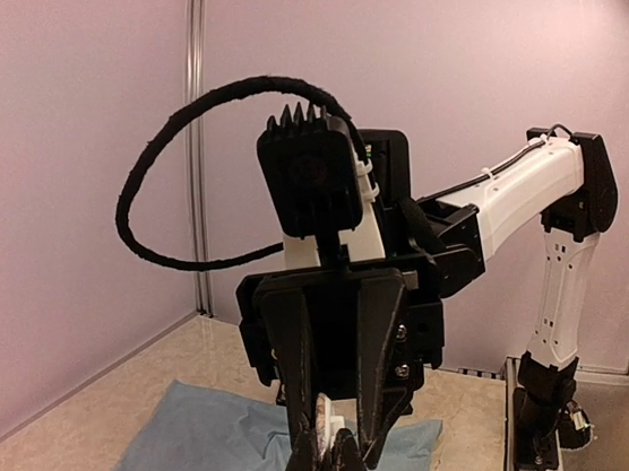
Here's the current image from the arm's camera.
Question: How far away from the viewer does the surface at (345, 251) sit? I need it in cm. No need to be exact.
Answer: 20 centimetres.

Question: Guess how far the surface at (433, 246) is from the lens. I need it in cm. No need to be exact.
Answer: 27 centimetres.

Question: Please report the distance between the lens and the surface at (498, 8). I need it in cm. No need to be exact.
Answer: 59 centimetres.

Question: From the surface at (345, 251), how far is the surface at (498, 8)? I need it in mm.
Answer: 652 millimetres.

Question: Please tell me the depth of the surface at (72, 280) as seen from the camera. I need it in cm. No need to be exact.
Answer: 62 centimetres.

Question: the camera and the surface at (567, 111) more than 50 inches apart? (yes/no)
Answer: No.

